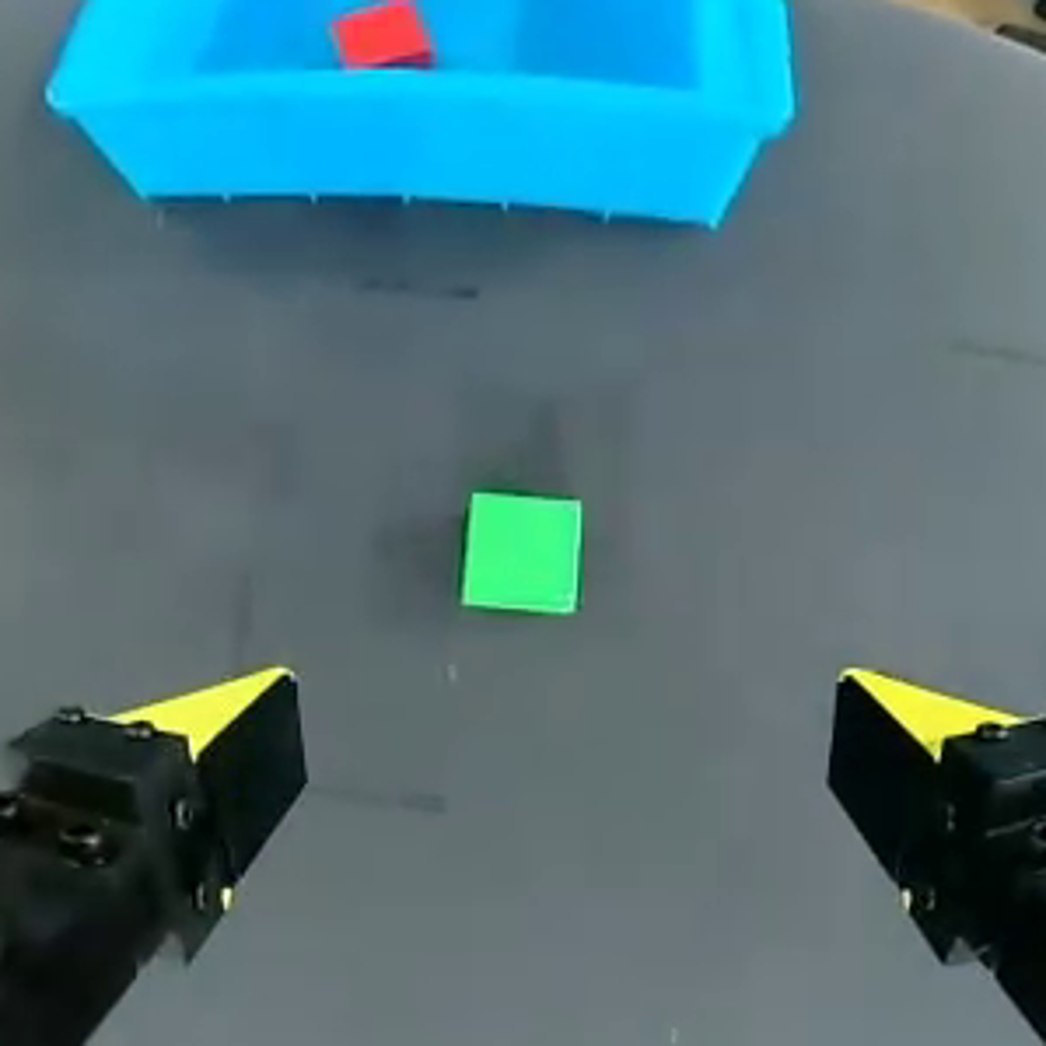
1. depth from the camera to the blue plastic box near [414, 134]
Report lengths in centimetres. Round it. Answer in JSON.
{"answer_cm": 20}
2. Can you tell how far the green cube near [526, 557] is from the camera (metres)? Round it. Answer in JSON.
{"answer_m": 0.19}
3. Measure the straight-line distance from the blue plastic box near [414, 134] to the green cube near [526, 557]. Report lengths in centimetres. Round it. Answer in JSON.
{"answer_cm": 12}
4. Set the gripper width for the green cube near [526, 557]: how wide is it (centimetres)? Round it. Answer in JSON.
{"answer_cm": 3}
